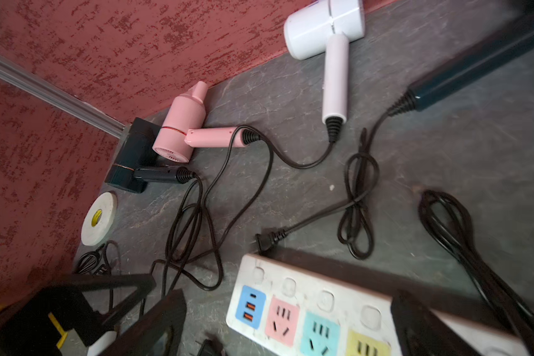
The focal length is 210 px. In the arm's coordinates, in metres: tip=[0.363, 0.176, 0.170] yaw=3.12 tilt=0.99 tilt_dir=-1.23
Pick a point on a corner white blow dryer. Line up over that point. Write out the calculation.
Corner white blow dryer: at (326, 25)
Going straight down, the gripper lands at: (353, 297)
Offset right in the picture ≈ 0.008 m (as if seen from straight overhead; perspective puts the point's pixel left of the landing spot)
Offset up in the picture ≈ 0.336 m
Picture right, in the arm's axes = (cos(yaw), sin(yaw)) = (cos(3.12), sin(3.12)) = (-1.000, 0.022)
Picture up, in the arm's axes = (-sin(yaw), cos(yaw)) = (-0.022, -1.000)
Move = offset right × picture right + offset up × picture up = 0.008 × (-1.000, 0.022) + 0.336 × (-0.022, -1.000) = (-0.015, -0.336) m
New position = tip + move = (0.363, 0.176) + (-0.015, -0.336) = (0.348, -0.160) m
Distance to move = √((-0.015)² + (-0.336)²) = 0.336 m
Already lined up (within 0.02 m)? 0.336 ≥ 0.02, so no
